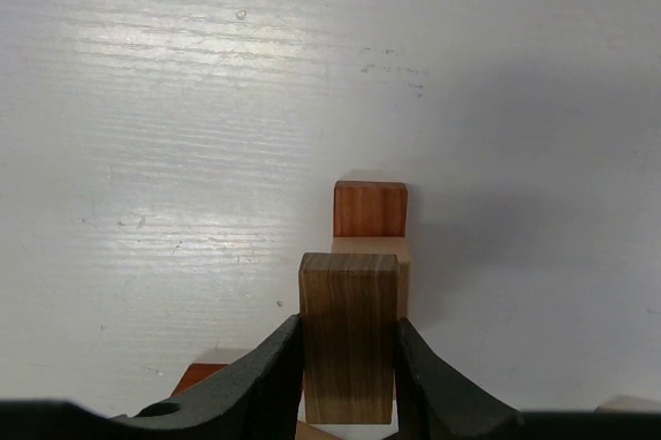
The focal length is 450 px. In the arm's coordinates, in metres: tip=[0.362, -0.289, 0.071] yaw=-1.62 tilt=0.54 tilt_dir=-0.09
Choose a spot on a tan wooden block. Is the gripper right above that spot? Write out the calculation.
Tan wooden block: pixel (393, 258)
Where the gripper would land: (348, 322)
Error right in the image: about 0.014 m
Error up in the image: about 0.024 m
Image right, in the arm's axes = (cos(yaw), sin(yaw)) = (cos(-1.62), sin(-1.62)) = (-0.049, -0.999)
Image up, in the arm's axes = (-sin(yaw), cos(yaw)) = (0.999, -0.049)
Move = error right * image right + error up * image up = 0.014 * (-0.049, -0.999) + 0.024 * (0.999, -0.049) = (0.023, -0.015) m
Goal = tip + move = (0.362, -0.289) + (0.023, -0.015) = (0.385, -0.304) m
Distance to move = sqrt(0.023^2 + (-0.015)^2) = 0.027 m
Lined up (within 0.02 m)? 0.027 >= 0.02, so no
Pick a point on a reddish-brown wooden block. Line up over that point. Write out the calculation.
Reddish-brown wooden block: pixel (369, 210)
Where the gripper would land: (348, 322)
Error right in the image: about 0.008 m
Error up in the image: about 0.028 m
Image right, in the arm's axes = (cos(yaw), sin(yaw)) = (cos(-1.62), sin(-1.62)) = (-0.049, -0.999)
Image up, in the arm's axes = (-sin(yaw), cos(yaw)) = (0.999, -0.049)
Move = error right * image right + error up * image up = 0.008 * (-0.049, -0.999) + 0.028 * (0.999, -0.049) = (0.028, -0.009) m
Goal = tip + move = (0.362, -0.289) + (0.028, -0.009) = (0.390, -0.298) m
Distance to move = sqrt(0.028^2 + (-0.009)^2) = 0.029 m
Already lined up (within 0.02 m)? 0.029 >= 0.02, so no
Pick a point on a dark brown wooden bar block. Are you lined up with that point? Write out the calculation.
Dark brown wooden bar block: pixel (349, 306)
Where the gripper would land: (348, 322)
Error right in the image: about 0.001 m
Error up in the image: about 0.010 m
Image right, in the arm's axes = (cos(yaw), sin(yaw)) = (cos(-1.62), sin(-1.62)) = (-0.049, -0.999)
Image up, in the arm's axes = (-sin(yaw), cos(yaw)) = (0.999, -0.049)
Move = error right * image right + error up * image up = 0.001 * (-0.049, -0.999) + 0.010 * (0.999, -0.049) = (0.010, -0.001) m
Goal = tip + move = (0.362, -0.289) + (0.010, -0.001) = (0.372, -0.290) m
Distance to move = sqrt(0.010^2 + (-0.001)^2) = 0.010 m
Lined up (within 0.02 m)? 0.010 < 0.02, so yes
